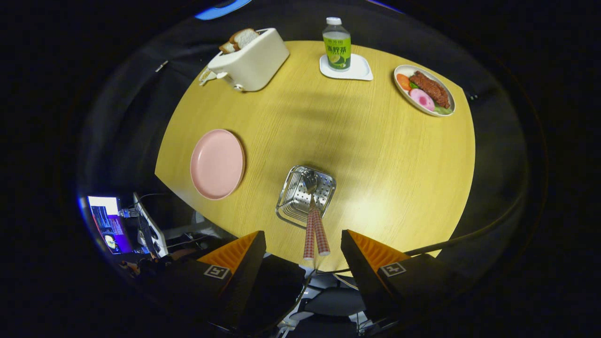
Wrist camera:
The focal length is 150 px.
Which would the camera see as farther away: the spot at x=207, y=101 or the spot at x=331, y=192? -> the spot at x=207, y=101
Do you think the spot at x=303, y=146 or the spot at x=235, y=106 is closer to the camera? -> the spot at x=303, y=146
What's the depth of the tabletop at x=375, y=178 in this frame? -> ~29.5 cm
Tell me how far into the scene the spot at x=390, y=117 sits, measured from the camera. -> ~28.7 cm
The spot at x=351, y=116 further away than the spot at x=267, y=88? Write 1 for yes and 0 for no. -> 0
